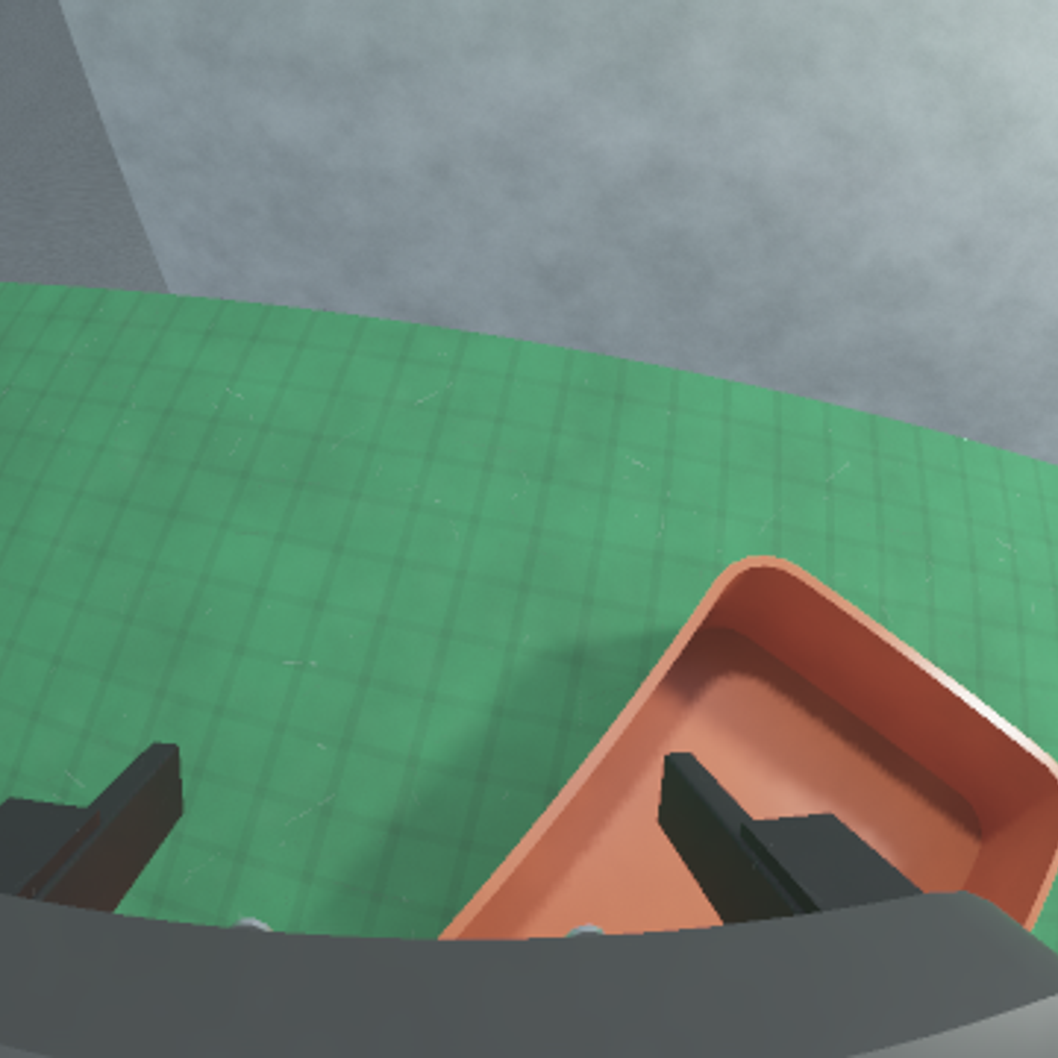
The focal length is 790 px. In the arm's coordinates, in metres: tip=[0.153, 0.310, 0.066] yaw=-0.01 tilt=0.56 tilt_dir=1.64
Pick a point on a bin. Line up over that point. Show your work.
Bin: pixel (786, 747)
Spot straight below the gripper: (441, 852)
Offset right in the image ≈ 0.142 m
Offset up in the image ≈ 0.035 m
Image right, in the arm's axes = (cos(yaw), sin(yaw)) = (cos(-0.01), sin(-0.01)) = (1.000, -0.010)
Image up, in the arm's axes = (-sin(yaw), cos(yaw)) = (0.010, 1.000)
Move = offset right * image right + offset up * image up = 0.142 * (1.000, -0.010) + 0.035 * (0.010, 1.000) = (0.142, 0.034) m
Goal = tip + move = (0.153, 0.310) + (0.142, 0.034) = (0.295, 0.344) m
Distance to move = sqrt(0.142^2 + 0.034^2) = 0.146 m
Lined up before the move (within 0.02 m)? 0.146 >= 0.02, so no
